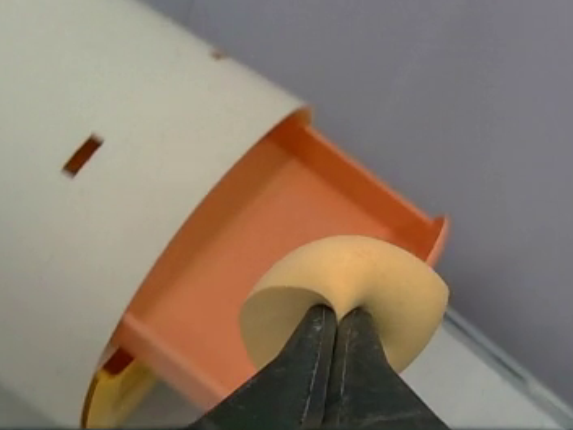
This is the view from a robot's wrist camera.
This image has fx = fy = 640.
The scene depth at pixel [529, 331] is 64.5 cm.
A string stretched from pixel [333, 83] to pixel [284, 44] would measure 6.5 cm.
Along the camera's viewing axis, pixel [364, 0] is 58.9 cm out.
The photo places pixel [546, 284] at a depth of 60.8 cm.
